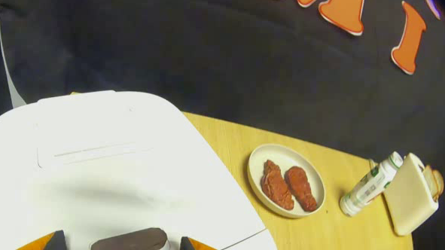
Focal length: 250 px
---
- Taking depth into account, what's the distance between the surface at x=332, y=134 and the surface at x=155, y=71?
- A straight line from the surface at x=332, y=134 to the surface at x=155, y=71 would be 0.558 meters long.
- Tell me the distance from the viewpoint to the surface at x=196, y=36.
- The camera is separated from the surface at x=196, y=36 by 0.532 meters.
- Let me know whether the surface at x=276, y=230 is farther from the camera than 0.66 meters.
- no
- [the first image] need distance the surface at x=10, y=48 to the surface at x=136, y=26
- The straight-line distance between the surface at x=10, y=48 and the surface at x=136, y=26 is 0.410 meters.
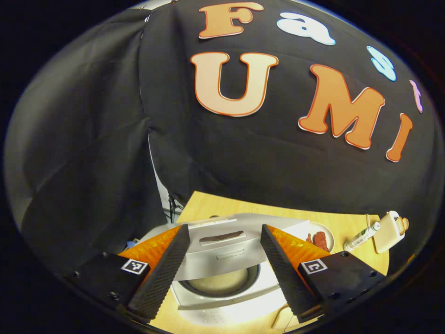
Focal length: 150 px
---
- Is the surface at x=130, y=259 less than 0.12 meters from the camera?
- yes
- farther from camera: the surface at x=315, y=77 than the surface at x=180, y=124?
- no
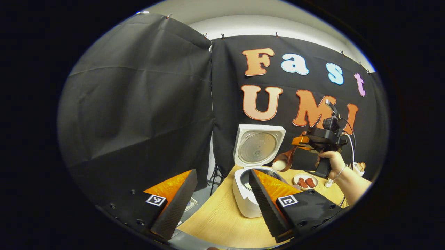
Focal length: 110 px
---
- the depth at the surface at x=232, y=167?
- The z-distance from the camera to the surface at x=232, y=167 is 1.072 meters.
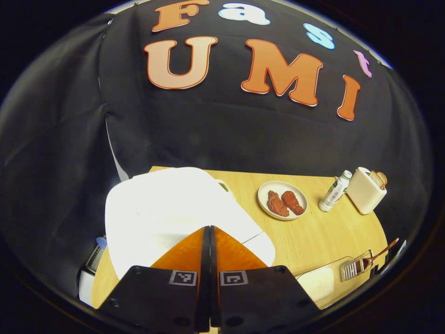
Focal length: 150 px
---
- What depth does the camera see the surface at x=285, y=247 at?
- In camera coordinates, the surface at x=285, y=247 has a depth of 0.313 meters.
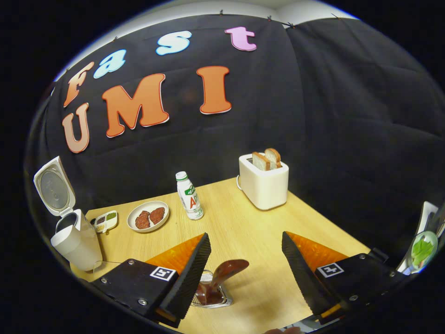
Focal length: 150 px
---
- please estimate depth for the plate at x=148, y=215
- The z-distance from the camera to the plate at x=148, y=215 is 0.537 meters.
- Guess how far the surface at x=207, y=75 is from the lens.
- In camera coordinates, the surface at x=207, y=75 has a depth of 0.593 meters.
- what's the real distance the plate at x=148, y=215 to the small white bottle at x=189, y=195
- The 3D distance between the plate at x=148, y=215 and the small white bottle at x=189, y=195 comes to 0.267 meters.
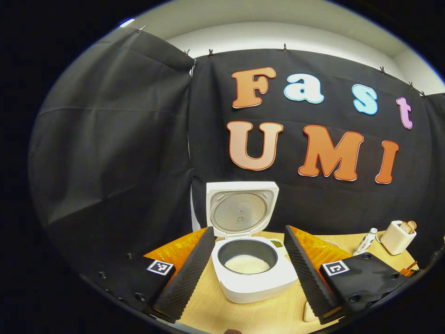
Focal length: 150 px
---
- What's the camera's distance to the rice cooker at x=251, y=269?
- The depth of the rice cooker at x=251, y=269 is 0.415 meters.
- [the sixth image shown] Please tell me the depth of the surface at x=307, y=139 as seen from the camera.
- The depth of the surface at x=307, y=139 is 0.644 meters.
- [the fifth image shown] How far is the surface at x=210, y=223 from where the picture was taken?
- The range from the camera to the surface at x=210, y=223 is 0.457 meters.
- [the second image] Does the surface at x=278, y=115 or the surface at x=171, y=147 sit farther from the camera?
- Measured from the camera, the farther of the surface at x=278, y=115 and the surface at x=171, y=147 is the surface at x=171, y=147.
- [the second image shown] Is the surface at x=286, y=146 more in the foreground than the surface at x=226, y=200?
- yes
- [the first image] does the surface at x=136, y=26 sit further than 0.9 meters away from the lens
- no
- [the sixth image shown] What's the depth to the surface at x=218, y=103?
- Seen from the camera, the surface at x=218, y=103 lies at a depth of 0.856 meters.
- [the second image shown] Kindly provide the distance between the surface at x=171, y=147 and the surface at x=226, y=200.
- The distance of the surface at x=171, y=147 from the surface at x=226, y=200 is about 0.388 meters.
